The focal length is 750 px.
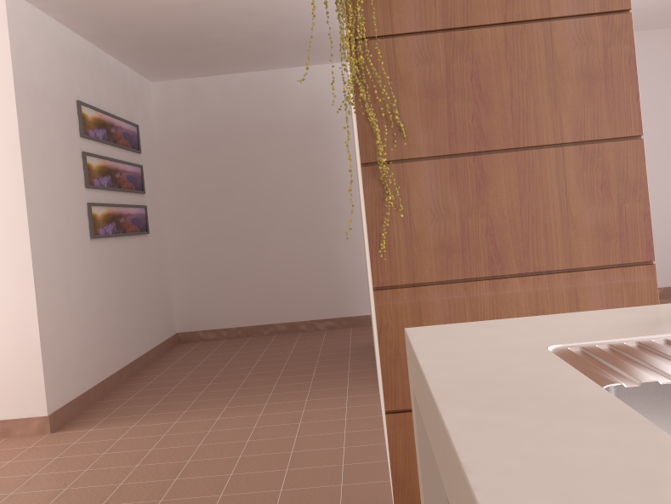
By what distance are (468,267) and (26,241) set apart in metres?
2.79

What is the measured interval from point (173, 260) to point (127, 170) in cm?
133

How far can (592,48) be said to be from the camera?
7.78ft

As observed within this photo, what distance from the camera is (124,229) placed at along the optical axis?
5.88 m

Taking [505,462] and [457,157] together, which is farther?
[457,157]

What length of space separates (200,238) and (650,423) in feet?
21.7

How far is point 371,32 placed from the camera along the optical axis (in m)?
2.39

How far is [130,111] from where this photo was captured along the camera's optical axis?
635 centimetres

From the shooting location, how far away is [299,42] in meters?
6.10

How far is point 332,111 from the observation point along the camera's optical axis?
23.3 feet

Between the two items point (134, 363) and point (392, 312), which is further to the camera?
point (134, 363)

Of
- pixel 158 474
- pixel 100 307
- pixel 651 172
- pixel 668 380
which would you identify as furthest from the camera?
pixel 651 172

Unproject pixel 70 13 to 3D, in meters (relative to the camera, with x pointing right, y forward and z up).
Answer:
(-1.68, 4.73, 1.51)

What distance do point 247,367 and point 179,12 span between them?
257 centimetres

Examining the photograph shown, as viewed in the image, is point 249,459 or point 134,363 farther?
point 134,363

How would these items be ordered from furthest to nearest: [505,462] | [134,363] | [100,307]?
1. [134,363]
2. [100,307]
3. [505,462]

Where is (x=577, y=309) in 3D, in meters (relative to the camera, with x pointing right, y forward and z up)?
(0.77, 2.41, -0.18)

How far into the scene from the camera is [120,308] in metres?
5.64

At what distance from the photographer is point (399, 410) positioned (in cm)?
247

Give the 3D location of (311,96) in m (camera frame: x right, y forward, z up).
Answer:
(-0.23, 7.09, 1.47)

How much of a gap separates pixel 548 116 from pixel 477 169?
0.28 meters

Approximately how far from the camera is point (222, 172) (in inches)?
281

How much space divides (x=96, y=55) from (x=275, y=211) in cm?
226
